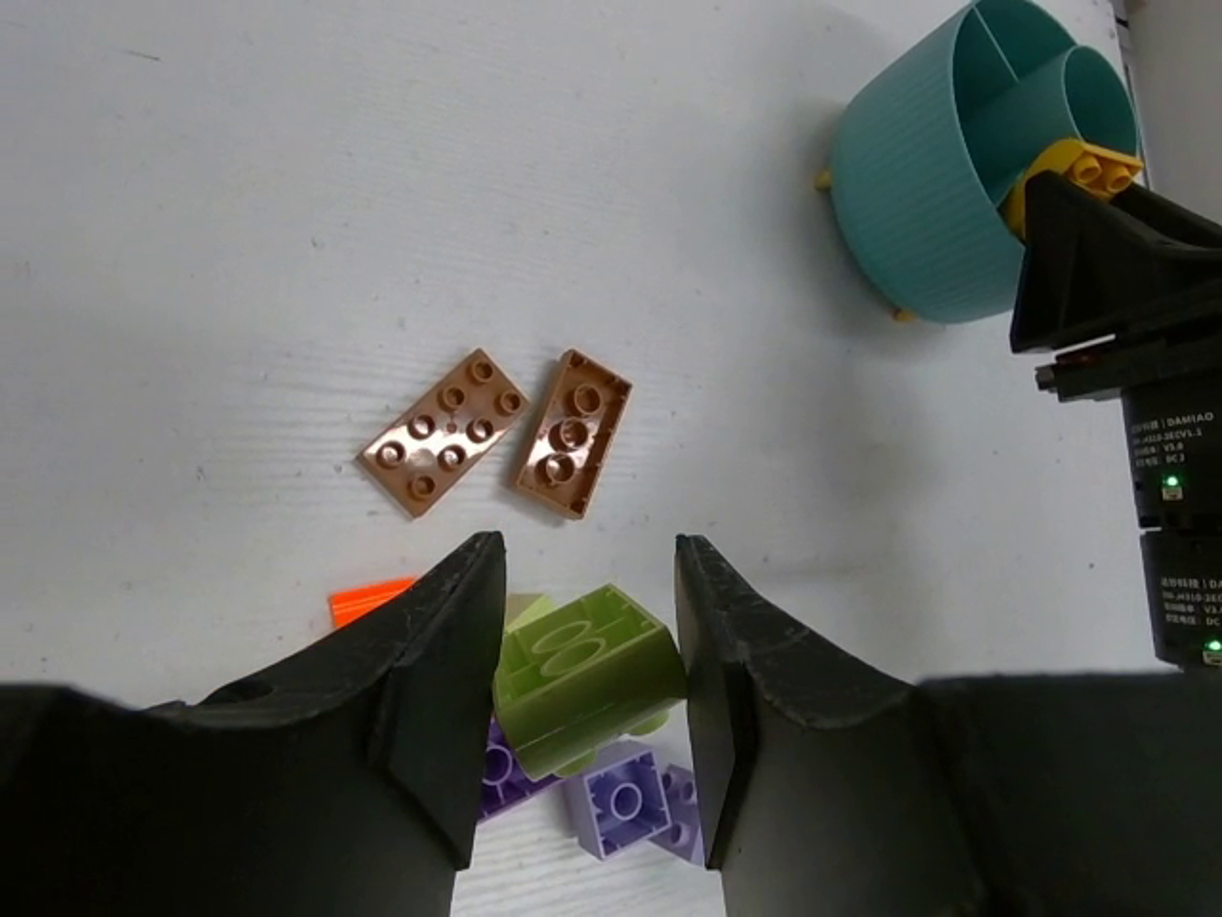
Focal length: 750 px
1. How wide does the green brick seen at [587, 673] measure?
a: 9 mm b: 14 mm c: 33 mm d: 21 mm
c: 33 mm
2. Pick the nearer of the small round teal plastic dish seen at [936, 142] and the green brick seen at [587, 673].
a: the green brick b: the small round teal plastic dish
a: the green brick
